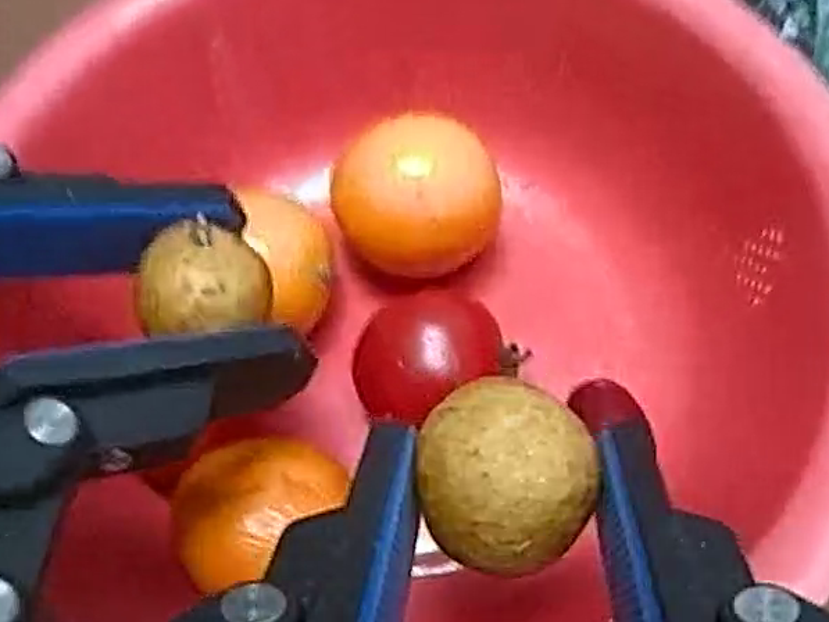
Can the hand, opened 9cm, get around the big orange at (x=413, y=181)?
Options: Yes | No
Yes
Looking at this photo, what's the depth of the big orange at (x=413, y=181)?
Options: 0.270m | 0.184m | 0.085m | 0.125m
0.184m
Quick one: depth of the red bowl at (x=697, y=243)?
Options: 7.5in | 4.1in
7.5in
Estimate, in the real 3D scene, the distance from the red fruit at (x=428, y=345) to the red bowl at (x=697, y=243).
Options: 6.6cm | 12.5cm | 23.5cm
6.6cm
